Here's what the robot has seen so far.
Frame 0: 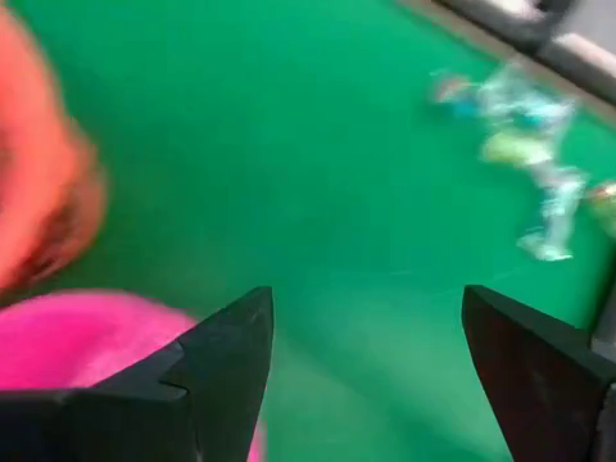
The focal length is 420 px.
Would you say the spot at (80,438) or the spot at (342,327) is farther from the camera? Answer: spot at (342,327)
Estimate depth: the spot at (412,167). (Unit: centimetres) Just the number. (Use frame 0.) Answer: 32.7
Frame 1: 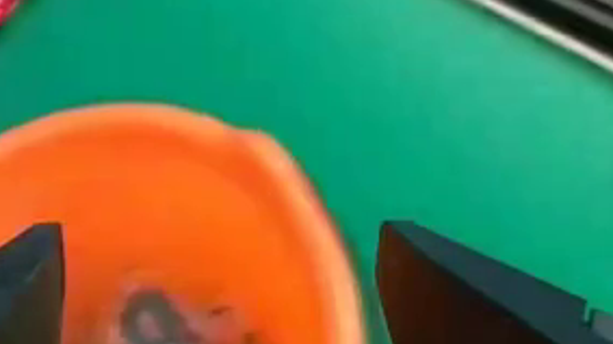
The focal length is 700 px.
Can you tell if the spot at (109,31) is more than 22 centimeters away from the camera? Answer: Yes
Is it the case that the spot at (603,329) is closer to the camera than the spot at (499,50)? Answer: Yes
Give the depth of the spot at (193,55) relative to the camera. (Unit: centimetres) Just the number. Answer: 43.1
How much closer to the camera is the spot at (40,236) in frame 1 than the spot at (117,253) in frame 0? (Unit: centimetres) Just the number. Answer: 21.1
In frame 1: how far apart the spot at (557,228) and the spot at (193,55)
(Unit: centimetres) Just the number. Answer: 22.1
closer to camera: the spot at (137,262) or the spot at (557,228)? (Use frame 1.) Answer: spot at (137,262)
